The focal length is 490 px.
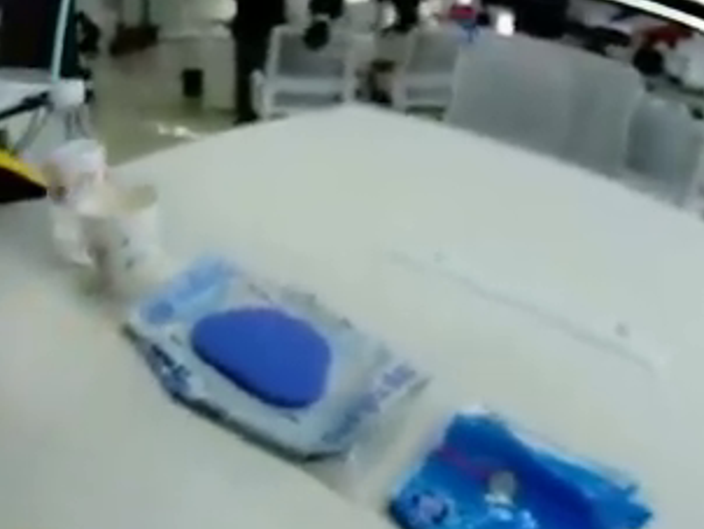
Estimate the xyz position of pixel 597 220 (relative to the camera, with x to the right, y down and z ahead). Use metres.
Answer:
(0.361, -0.074, 0.663)

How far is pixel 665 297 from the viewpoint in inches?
19.15

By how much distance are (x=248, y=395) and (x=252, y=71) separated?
2.96 meters

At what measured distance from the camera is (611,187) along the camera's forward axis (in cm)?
82.7

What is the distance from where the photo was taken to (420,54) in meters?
2.73

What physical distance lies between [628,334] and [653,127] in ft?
5.15

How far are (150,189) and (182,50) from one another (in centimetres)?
472.9

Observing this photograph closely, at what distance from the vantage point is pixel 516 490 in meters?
0.24

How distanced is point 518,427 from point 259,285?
227 millimetres

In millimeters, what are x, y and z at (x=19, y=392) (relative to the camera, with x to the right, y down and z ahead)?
(-232, 83, 281)

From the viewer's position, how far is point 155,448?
259 mm

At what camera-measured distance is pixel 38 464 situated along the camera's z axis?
23.3 cm

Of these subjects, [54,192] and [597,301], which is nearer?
[54,192]

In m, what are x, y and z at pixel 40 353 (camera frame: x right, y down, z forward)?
(-0.237, 0.061, 0.319)

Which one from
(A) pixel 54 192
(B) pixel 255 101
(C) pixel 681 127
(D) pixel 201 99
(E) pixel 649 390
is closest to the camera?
(E) pixel 649 390

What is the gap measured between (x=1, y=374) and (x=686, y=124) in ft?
6.57

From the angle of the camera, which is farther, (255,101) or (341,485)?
(255,101)

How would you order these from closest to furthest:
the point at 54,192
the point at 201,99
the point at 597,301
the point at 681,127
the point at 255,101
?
the point at 54,192
the point at 597,301
the point at 681,127
the point at 255,101
the point at 201,99

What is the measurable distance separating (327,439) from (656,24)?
19.283ft

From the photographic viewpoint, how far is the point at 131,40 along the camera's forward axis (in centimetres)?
456.9

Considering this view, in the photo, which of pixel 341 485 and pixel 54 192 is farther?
pixel 54 192

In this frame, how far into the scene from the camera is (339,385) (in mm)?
311

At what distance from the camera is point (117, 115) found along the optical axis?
3918 mm
